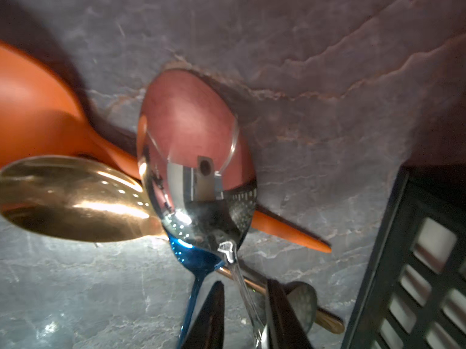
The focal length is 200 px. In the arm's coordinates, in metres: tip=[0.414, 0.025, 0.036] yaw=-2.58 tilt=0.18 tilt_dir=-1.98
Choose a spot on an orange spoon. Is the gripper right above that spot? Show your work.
Orange spoon: at (14, 103)
Going straight down, the gripper lands at: (239, 255)
Offset right in the picture ≈ -0.081 m
Offset up in the picture ≈ 0.078 m
Picture right, in the arm's axes = (cos(yaw), sin(yaw)) = (cos(-2.58), sin(-2.58)) = (-0.846, -0.533)
Picture up, in the arm's axes = (-sin(yaw), cos(yaw)) = (0.533, -0.846)
Move = offset right * picture right + offset up * picture up = -0.081 * (-0.846, -0.533) + 0.078 * (0.533, -0.846) = (0.110, -0.023) m
New position = tip + move = (0.414, 0.025) + (0.110, -0.023) = (0.524, 0.002) m
Distance to move = sqrt(0.110^2 + (-0.023)^2) = 0.112 m
Lined up (within 0.02 m)? 0.112 >= 0.02, so no
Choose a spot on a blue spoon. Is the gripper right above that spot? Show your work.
Blue spoon: at (193, 254)
Going straight down, the gripper lands at: (239, 255)
Offset right in the picture ≈ -0.023 m
Offset up in the picture ≈ 0.016 m
Picture right, in the arm's axes = (cos(yaw), sin(yaw)) = (cos(-2.58), sin(-2.58)) = (-0.846, -0.533)
Picture up, in the arm's axes = (-sin(yaw), cos(yaw)) = (0.533, -0.846)
Move = offset right * picture right + offset up * picture up = -0.023 * (-0.846, -0.533) + 0.016 * (0.533, -0.846) = (0.028, -0.001) m
New position = tip + move = (0.414, 0.025) + (0.028, -0.001) = (0.442, 0.024) m
Distance to move = sqrt(0.028^2 + (-0.001)^2) = 0.028 m
Lined up (within 0.02 m)? 0.028 >= 0.02, so no
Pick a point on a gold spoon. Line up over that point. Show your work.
Gold spoon: at (67, 198)
Going straight down, the gripper lands at: (239, 255)
Offset right in the picture ≈ -0.069 m
Offset up in the picture ≈ 0.046 m
Picture right, in the arm's axes = (cos(yaw), sin(yaw)) = (cos(-2.58), sin(-2.58)) = (-0.846, -0.533)
Picture up, in the arm's axes = (-sin(yaw), cos(yaw)) = (0.533, -0.846)
Move = offset right * picture right + offset up * picture up = -0.069 * (-0.846, -0.533) + 0.046 * (0.533, -0.846) = (0.083, -0.002) m
New position = tip + move = (0.414, 0.025) + (0.083, -0.002) = (0.497, 0.023) m
Distance to move = sqrt(0.083^2 + (-0.002)^2) = 0.083 m
Already lined up (within 0.02 m)? 0.083 >= 0.02, so no
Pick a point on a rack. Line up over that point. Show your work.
Rack: at (445, 267)
Going straight down, the gripper lands at: (239, 255)
Offset right in the picture ≈ 0.089 m
Offset up in the picture ≈ 0.015 m (as if seen from straight overhead; perspective puts the point's pixel below the landing spot)
Picture right, in the arm's axes = (cos(yaw), sin(yaw)) = (cos(-2.58), sin(-2.58)) = (-0.846, -0.533)
Picture up, in the arm's axes = (-sin(yaw), cos(yaw)) = (0.533, -0.846)
Move = offset right * picture right + offset up * picture up = 0.089 * (-0.846, -0.533) + 0.015 * (0.533, -0.846) = (-0.067, -0.060) m
New position = tip + move = (0.414, 0.025) + (-0.067, -0.060) = (0.347, -0.035) m
Distance to move = sqrt((-0.067)^2 + (-0.060)^2) = 0.090 m
Already lined up (within 0.02 m)? 0.090 >= 0.02, so no
